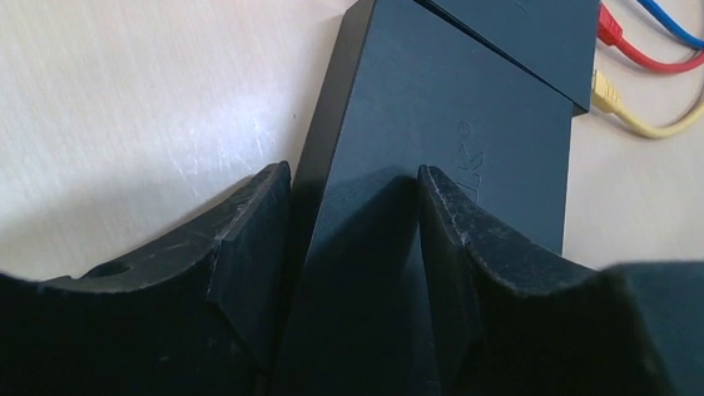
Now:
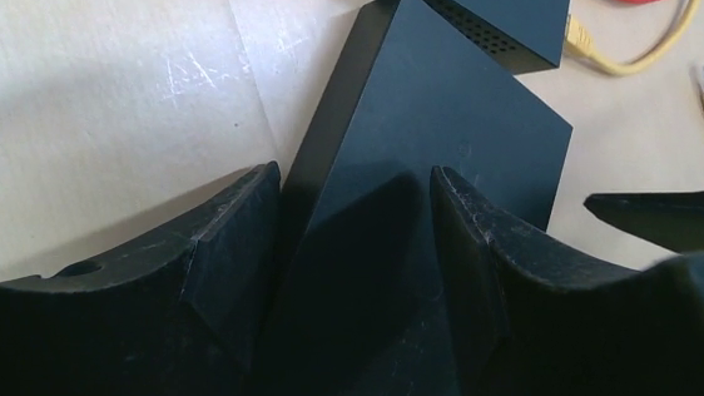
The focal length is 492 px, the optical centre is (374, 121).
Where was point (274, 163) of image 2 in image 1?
moved
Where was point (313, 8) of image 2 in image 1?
hidden
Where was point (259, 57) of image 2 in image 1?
hidden
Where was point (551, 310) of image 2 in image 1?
on the gripper
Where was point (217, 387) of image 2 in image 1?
on the gripper
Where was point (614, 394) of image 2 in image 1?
on the gripper
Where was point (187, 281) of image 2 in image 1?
on the gripper
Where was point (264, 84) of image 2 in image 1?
hidden
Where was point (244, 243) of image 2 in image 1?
on the gripper
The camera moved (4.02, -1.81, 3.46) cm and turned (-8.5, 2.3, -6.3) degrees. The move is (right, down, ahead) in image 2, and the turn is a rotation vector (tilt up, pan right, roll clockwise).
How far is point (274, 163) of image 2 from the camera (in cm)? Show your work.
Match in image 1: it moved, so can't triangulate
Estimated depth ~ 14.5 cm
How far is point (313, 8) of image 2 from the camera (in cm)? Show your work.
Match in image 1: hidden, so can't triangulate
Estimated depth ~ 16.2 cm
